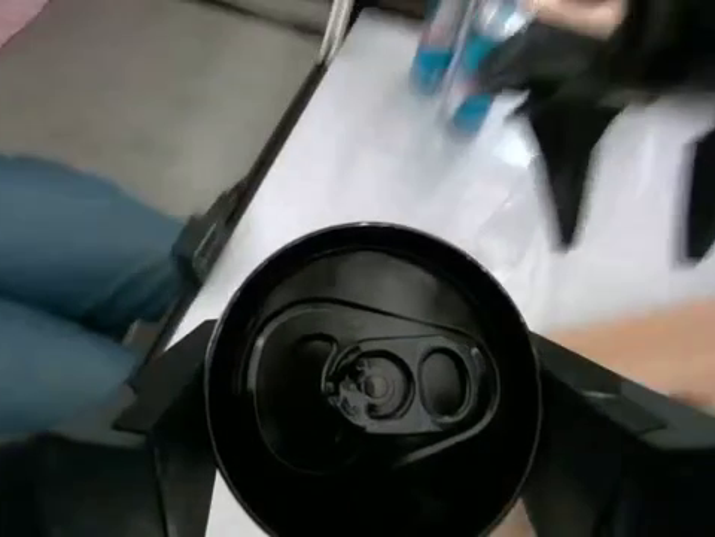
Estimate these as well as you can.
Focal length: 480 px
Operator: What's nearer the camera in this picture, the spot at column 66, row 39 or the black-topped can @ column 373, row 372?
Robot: The black-topped can @ column 373, row 372.
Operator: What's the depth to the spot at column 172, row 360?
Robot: Roughly 80 mm.
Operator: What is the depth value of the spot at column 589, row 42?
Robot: Roughly 220 mm.
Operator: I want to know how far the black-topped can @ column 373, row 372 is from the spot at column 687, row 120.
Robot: Roughly 711 mm.
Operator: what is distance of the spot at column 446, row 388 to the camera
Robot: Roughly 79 mm.
